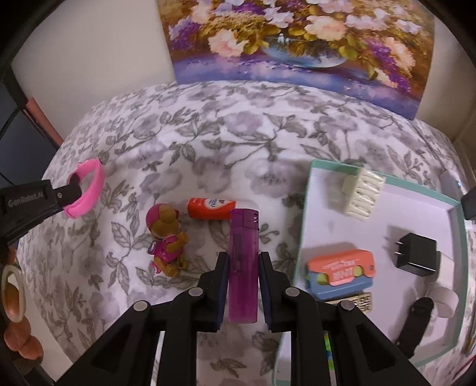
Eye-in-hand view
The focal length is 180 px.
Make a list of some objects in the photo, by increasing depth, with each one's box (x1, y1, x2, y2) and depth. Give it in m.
- orange and blue toy: [306, 249, 376, 300]; 0.139 m
- cream plastic part: [342, 168, 385, 220]; 0.147 m
- toy dog figurine: [146, 204, 189, 278]; 0.176 m
- red glue stick: [187, 198, 258, 220]; 0.188 m

